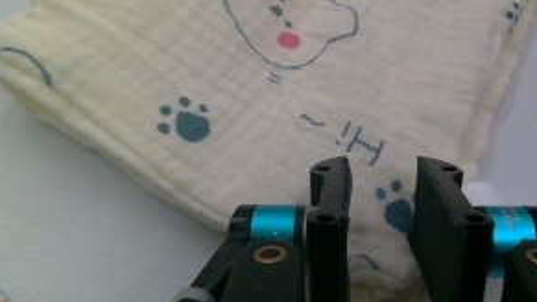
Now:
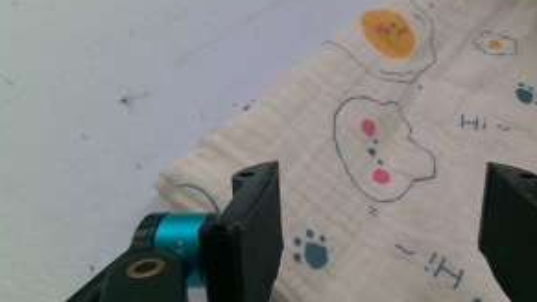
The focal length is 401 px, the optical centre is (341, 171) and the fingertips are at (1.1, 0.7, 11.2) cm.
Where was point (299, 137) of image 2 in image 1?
out of view
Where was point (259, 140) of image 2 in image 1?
out of view
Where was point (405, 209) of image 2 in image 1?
[315, 74]
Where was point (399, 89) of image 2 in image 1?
out of view
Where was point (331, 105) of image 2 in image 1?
out of view
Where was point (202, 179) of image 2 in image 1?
[25, 40]
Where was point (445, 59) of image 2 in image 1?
out of view
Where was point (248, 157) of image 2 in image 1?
[98, 14]
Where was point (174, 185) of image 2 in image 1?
out of view
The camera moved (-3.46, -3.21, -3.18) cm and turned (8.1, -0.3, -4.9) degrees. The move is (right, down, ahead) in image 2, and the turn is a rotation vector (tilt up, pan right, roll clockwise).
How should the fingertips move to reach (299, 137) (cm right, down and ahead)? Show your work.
Match in image 1: out of view, so can't triangulate
Depth by eye ≈ 17.7 cm
Right of the camera = (x - centre x) × depth / focal length = (299 - 341) × 17.7 / 401 = -1.9 cm
Down from the camera = (y - centre y) × depth / focal length = (137 - 171) × 17.7 / 401 = -1.5 cm
Offset = (right, down, depth) - fingertips = (-1.9, -1.5, 17.7) - (1.1, 0.7, 11.2) = (-3.0, -2.2, 6.5) cm
Would the fingertips close on that exact spot? no
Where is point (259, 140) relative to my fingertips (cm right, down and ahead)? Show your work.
Match in image 1: out of view, so can't triangulate
Depth by eye ≈ 16.9 cm
Right of the camera = (x - centre x) × depth / focal length = (259 - 341) × 16.9 / 401 = -3.5 cm
Down from the camera = (y - centre y) × depth / focal length = (140 - 171) × 16.9 / 401 = -1.3 cm
Offset = (right, down, depth) - fingertips = (-3.5, -1.3, 16.9) - (1.1, 0.7, 11.2) = (-4.6, -2.0, 5.7) cm
Would the fingertips close on that exact spot? no
